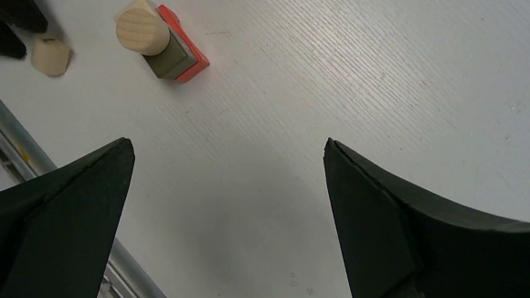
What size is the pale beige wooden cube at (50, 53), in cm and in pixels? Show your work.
Actual size ≈ 3.5 cm
Edge pixels: (45, 74), (54, 38)
Apparent size = √((54 - 45)² + (74 - 38)²) = 37 px
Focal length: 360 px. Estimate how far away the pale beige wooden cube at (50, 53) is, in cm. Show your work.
Depth = focal length × actual size / apparent size = 360 × 3.5 / 37 = 34.1 cm
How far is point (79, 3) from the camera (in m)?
0.34
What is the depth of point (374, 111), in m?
0.30
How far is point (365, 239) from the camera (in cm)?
10.2
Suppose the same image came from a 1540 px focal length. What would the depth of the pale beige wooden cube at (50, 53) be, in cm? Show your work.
Depth = focal length × actual size / apparent size = 1540 × 3.5 / 37 = 145.7 cm
